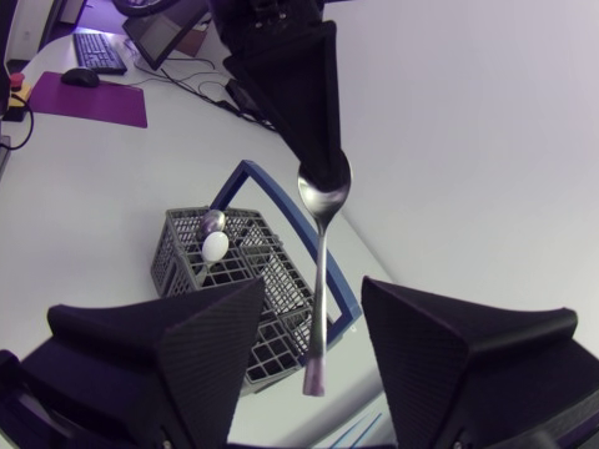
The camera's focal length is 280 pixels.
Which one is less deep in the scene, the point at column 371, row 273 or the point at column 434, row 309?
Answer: the point at column 434, row 309
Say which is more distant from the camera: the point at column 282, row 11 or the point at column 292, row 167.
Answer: the point at column 292, row 167
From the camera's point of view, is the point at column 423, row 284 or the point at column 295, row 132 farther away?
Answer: the point at column 423, row 284
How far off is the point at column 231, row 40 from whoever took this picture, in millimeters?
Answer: 95 mm
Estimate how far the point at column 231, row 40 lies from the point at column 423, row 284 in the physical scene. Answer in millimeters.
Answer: 741 mm
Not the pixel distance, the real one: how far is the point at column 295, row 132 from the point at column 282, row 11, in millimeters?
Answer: 55 mm
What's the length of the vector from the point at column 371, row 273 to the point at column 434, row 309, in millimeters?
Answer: 671 mm
